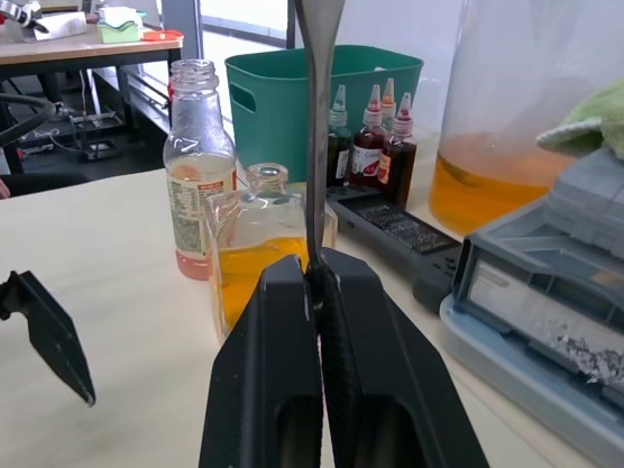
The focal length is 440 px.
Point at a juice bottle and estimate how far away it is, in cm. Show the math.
Pixel: (369, 140)
Endpoints: (362, 185), (378, 87)
Span in the image = sqrt((378 - 362)^2 + (185 - 87)^2) = 99 px
Physical span: about 11.5 cm
Depth = focal length * physical span / span in the image = 440 * 11.5 / 99 = 51.1 cm
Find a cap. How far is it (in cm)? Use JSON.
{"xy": [337, 116], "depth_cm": 50.8}
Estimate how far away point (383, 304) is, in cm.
7.3
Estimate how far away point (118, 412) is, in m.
0.30
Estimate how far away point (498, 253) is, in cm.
30.6
